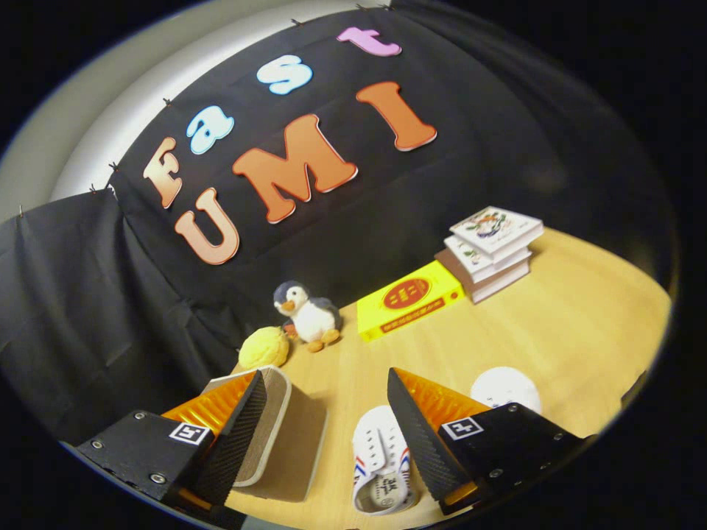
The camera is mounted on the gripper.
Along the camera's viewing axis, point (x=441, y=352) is 41 cm out.
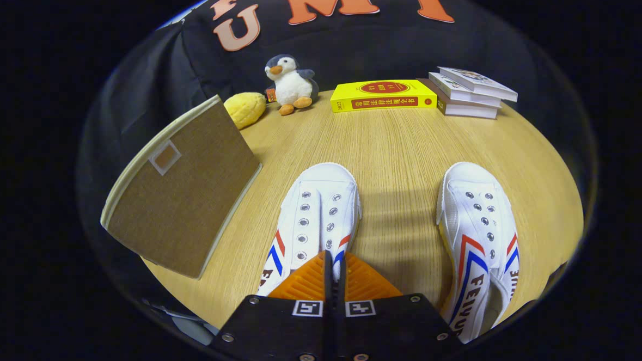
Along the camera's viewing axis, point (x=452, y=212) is 13 cm out.
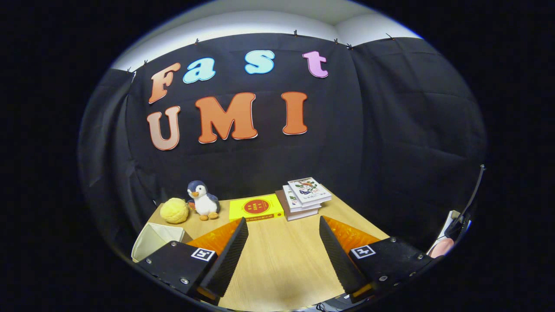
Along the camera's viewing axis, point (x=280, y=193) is 77 cm out.
